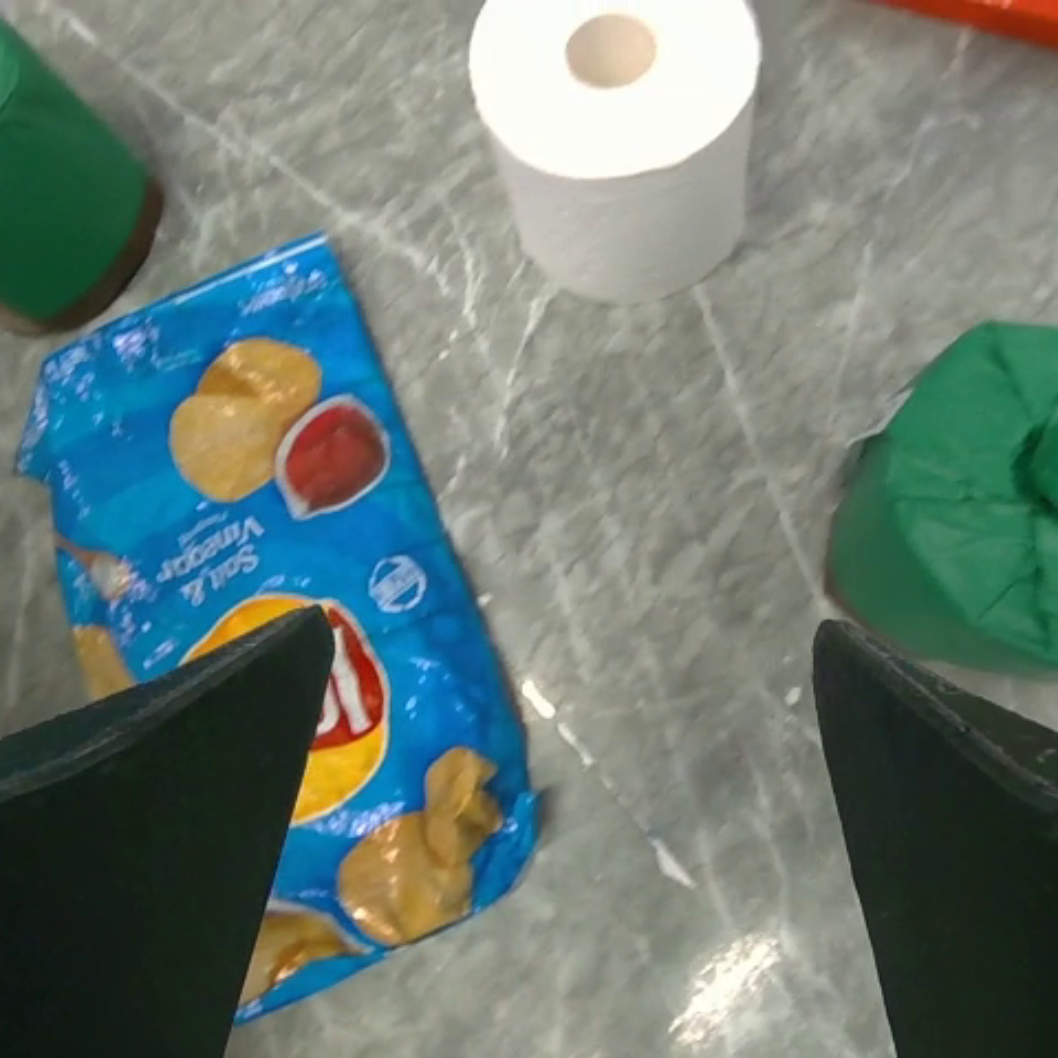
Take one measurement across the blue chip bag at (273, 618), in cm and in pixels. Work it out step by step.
Actual size: about 29.7 cm
Opposite edges: (147, 309), (406, 942)
Apparent size = sqrt((406 - 147)^2 + (942 - 309)^2) = 684 px
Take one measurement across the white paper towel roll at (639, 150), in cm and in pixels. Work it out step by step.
Actual size: about 9.8 cm
Opposite edges: (497, 150), (746, 150)
Apparent size = 746 - 497 = 249 px
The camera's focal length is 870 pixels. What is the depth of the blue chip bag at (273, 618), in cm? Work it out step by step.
Distance from the camera = focal length * actual size / apparent size = 870 * 29.7 / 684 = 37.8 cm
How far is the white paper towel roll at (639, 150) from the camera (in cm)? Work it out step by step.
Distance from the camera = focal length * actual size / apparent size = 870 * 9.8 / 249 = 34.2 cm
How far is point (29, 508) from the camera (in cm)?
42.1
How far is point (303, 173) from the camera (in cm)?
44.5
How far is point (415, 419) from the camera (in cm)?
41.1
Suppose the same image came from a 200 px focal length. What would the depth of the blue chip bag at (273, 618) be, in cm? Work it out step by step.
Distance from the camera = focal length * actual size / apparent size = 200 * 29.7 / 684 = 8.7 cm
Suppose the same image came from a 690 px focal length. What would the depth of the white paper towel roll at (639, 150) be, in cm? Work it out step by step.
Distance from the camera = focal length * actual size / apparent size = 690 * 9.8 / 249 = 27.2 cm
